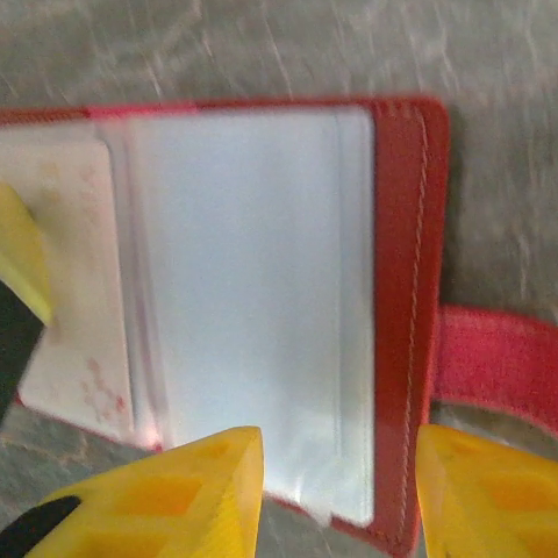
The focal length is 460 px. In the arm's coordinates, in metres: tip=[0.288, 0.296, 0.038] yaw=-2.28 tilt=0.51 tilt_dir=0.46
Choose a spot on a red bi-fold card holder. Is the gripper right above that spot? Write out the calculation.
Red bi-fold card holder: at (243, 250)
Spot straight below the gripper: (370, 407)
Offset right in the image ≈ -0.033 m
Offset up in the image ≈ 0.036 m
Image right, in the arm's axes = (cos(yaw), sin(yaw)) = (cos(-2.28), sin(-2.28)) = (-0.651, -0.759)
Image up, in the arm's axes = (-sin(yaw), cos(yaw)) = (0.759, -0.651)
Move = offset right · image right + offset up · image up = -0.033 · (-0.651, -0.759) + 0.036 · (0.759, -0.651) = (0.049, 0.002) m
Goal = tip + move = (0.288, 0.296) + (0.049, 0.002) = (0.337, 0.298) m
Distance to move = √(0.049² + 0.002²) = 0.049 m
Lined up (within 0.02 m)? 0.049 ≥ 0.02, so no
